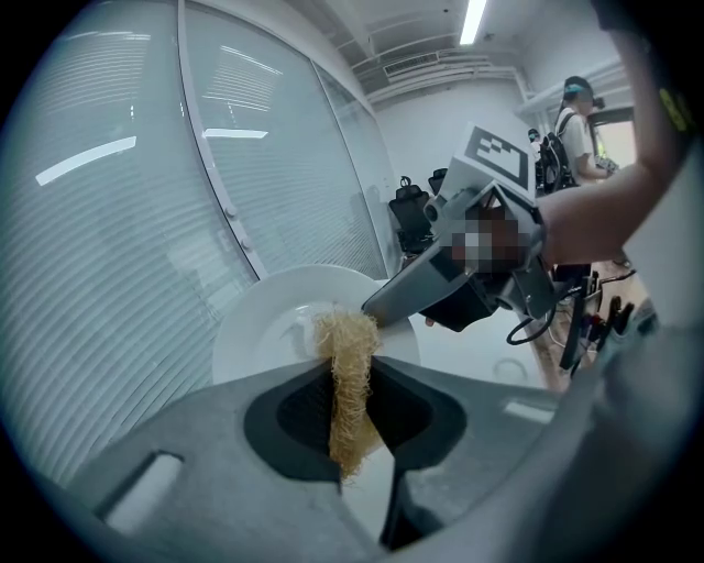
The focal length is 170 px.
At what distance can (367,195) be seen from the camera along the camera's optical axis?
1369 millimetres

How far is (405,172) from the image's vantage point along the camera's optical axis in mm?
2746

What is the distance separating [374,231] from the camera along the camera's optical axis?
4.552ft

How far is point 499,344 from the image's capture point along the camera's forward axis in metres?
0.262

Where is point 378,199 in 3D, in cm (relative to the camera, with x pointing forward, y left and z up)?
(165.5, -27.3, 81.6)

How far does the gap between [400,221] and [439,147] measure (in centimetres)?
205.7

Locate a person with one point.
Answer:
(578, 128)

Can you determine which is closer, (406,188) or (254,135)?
(254,135)

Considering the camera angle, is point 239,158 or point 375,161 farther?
point 375,161

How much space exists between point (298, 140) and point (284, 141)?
11.2 cm

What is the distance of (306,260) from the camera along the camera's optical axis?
62.9 cm

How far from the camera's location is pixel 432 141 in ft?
7.781

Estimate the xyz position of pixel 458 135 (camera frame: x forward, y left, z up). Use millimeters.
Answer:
(2168, -1912, 2570)

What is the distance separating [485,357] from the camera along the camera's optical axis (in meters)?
0.255

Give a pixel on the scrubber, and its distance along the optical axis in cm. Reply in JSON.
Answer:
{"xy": [350, 378], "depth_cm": 8.0}

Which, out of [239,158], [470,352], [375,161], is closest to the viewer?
[470,352]

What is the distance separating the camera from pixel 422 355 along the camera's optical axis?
31.8 cm

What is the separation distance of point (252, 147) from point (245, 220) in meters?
0.272

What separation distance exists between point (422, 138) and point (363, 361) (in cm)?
371.4
